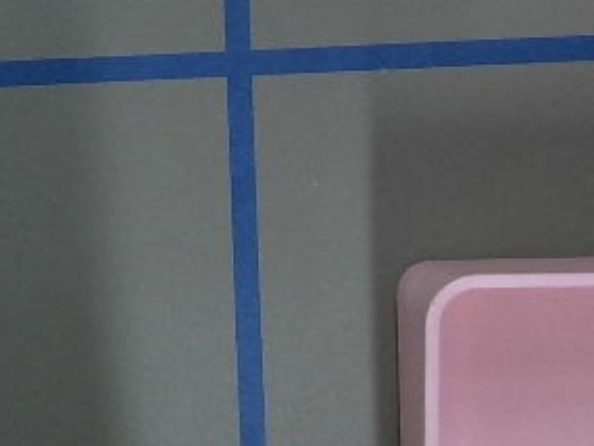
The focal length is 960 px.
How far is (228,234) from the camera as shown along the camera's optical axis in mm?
378

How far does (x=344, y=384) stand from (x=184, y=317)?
0.222 ft

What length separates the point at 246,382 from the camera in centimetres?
38.4

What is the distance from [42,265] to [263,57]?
4.69 inches

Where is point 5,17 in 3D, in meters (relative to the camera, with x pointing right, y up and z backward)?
(-0.114, 0.080, -0.364)

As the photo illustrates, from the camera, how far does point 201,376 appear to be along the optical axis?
38.2cm

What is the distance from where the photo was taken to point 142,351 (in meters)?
0.38

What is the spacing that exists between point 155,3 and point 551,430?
0.22 meters

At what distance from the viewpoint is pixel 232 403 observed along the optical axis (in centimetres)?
38.4

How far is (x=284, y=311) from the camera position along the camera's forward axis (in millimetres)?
382

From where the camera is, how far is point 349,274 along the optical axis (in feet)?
1.25

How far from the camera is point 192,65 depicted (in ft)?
1.22

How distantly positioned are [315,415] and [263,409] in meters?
0.02

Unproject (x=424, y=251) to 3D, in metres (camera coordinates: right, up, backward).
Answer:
(0.049, -0.011, -0.383)

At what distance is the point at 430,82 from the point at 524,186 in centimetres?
5.4

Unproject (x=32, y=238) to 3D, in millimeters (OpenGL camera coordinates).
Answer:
(-104, -6, -373)

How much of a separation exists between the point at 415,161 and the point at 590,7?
0.09 meters

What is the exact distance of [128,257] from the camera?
0.38 m
